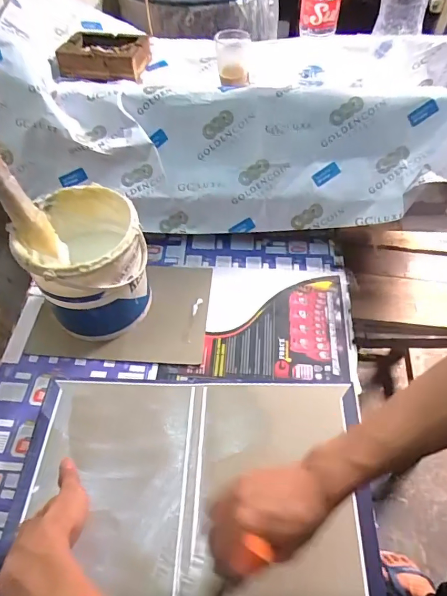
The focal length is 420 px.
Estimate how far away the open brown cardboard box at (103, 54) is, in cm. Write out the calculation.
Opposite edges: (55, 54), (151, 59)
Physical span ≈ 19.7 cm
Apparent span = √((151 − 55)² + (59 − 54)²) = 96 px
Depth = focal length × physical span ÷ apparent span = 420 × 19.7 ÷ 96 = 86.2 cm
